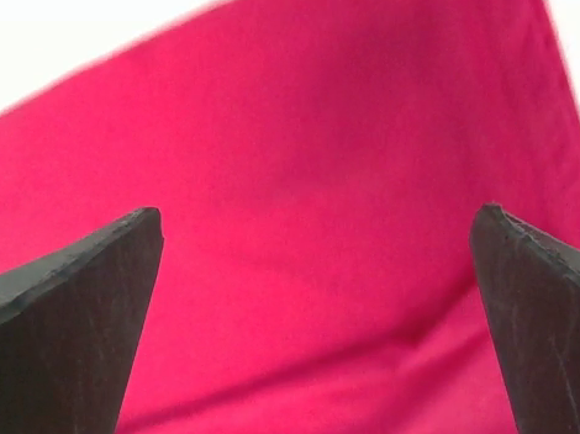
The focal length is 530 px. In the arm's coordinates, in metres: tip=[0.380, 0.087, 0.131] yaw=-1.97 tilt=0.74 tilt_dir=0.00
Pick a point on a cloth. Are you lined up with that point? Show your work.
Cloth: at (347, 109)
Going straight down, the gripper lands at: (393, 137)
Error right in the picture ~ -0.023 m
Error up in the picture ~ 0.012 m
Picture right, in the arm's axes = (cos(yaw), sin(yaw)) = (cos(-1.97), sin(-1.97)) = (-0.389, -0.921)
Picture up, in the arm's axes = (-sin(yaw), cos(yaw)) = (0.921, -0.389)
Move = error right * picture right + error up * picture up = -0.023 * (-0.389, -0.921) + 0.012 * (0.921, -0.389) = (0.020, 0.017) m
Target = tip + move = (0.380, 0.087) + (0.020, 0.017) = (0.400, 0.104) m
Length of the move = sqrt(0.020**2 + 0.017**2) = 0.026 m
Lined up (within 0.02 m)? 0.026 >= 0.02, so no
